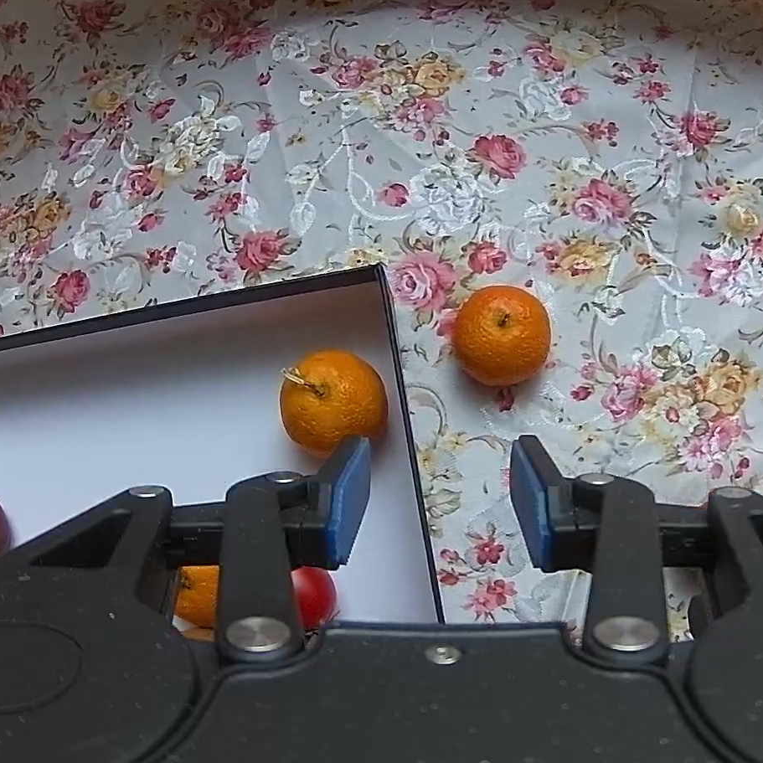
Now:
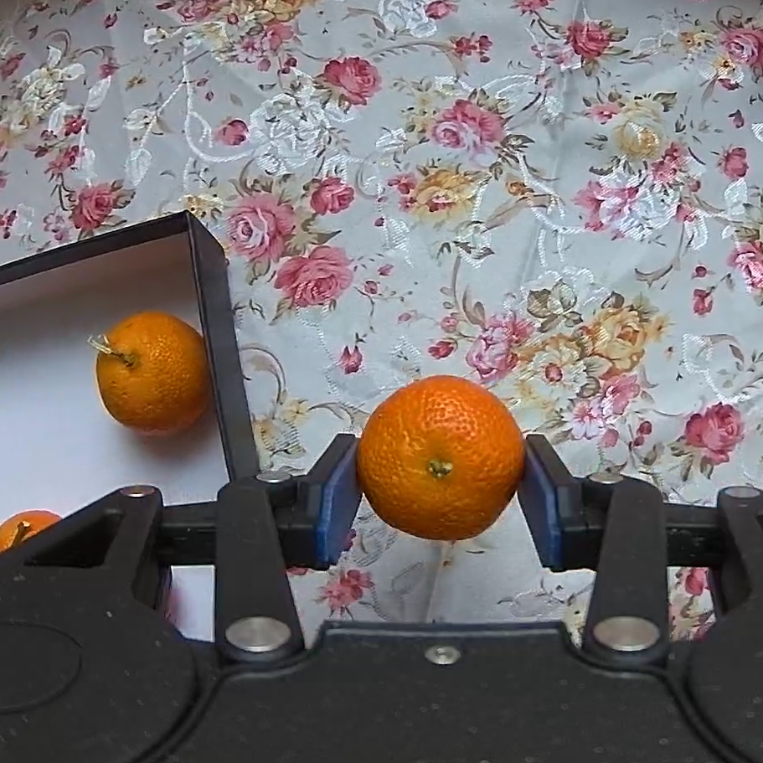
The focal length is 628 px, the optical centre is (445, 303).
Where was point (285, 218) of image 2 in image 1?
[445, 274]
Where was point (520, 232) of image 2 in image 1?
[646, 296]
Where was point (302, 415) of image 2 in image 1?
[461, 445]
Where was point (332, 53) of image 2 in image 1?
[481, 129]
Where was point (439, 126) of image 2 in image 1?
[577, 201]
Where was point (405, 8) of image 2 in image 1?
[543, 93]
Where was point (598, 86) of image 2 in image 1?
[707, 171]
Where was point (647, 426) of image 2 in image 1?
[745, 462]
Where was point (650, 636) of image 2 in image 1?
on the gripper
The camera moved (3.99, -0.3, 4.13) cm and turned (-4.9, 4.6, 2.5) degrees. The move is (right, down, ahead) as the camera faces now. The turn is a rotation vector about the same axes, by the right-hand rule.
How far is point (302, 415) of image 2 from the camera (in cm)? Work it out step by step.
Same point in image 1: (461, 445)
Lens distortion: small
Corrected for the turn = (461, 445) rotated by (4.9, -4.6, -2.5) degrees = (416, 390)
Parallax in x = 416 − 302 = 114 px
Pixels from centre = 416 − 445 = -29 px
Depth = (focal length × move right − pixels from centre × move ahead) / parallax = (628 × 3.99 − (-29) × 4.13) / 114 = (2505.72 − (-119.77)) / 114 = 2625.49 / 114 = 23.0 cm
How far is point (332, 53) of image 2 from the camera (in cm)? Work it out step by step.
Same point in image 1: (481, 129)
Lens distortion: too large to triangulate
Depth by eye ≈ 26.1 cm
